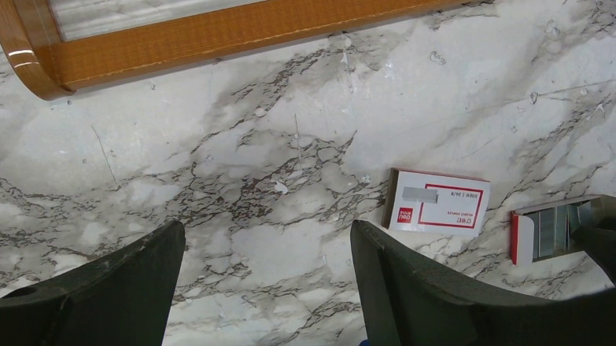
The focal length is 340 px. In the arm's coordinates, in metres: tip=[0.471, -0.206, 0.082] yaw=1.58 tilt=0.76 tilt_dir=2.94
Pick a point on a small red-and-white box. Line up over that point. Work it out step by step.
Small red-and-white box: pixel (436, 204)
Spot straight below the gripper: (253, 202)
Error right in the picture ≈ 0.117 m
Error up in the picture ≈ -0.004 m
Picture right, in the arm's axes = (cos(yaw), sin(yaw)) = (cos(1.58), sin(1.58)) = (-0.009, 1.000)
Picture up, in the arm's axes = (-sin(yaw), cos(yaw)) = (-1.000, -0.009)
Move = error right × picture right + error up × picture up = 0.117 × (-0.009, 1.000) + (-0.004) × (-1.000, -0.009) = (0.003, 0.117) m
Goal = tip + move = (0.471, -0.206) + (0.003, 0.117) = (0.474, -0.089) m
Length of the move = √(0.003² + 0.117²) = 0.117 m
Lined up to begin with (within 0.02 m)? 0.117 ≥ 0.02, so no
